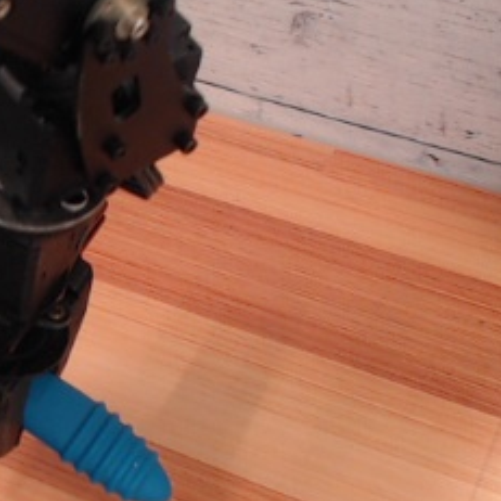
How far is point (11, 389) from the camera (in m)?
0.352
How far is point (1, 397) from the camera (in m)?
0.351
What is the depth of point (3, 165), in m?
0.308
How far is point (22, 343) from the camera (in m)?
0.407
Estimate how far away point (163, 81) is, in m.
0.283
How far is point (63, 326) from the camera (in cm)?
38.9
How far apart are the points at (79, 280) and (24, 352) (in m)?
0.044
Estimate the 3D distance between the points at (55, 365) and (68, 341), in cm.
1.5
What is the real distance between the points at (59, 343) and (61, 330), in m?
0.007
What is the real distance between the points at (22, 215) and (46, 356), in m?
0.105
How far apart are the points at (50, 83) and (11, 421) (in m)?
0.116
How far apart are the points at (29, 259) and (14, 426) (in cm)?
7.2
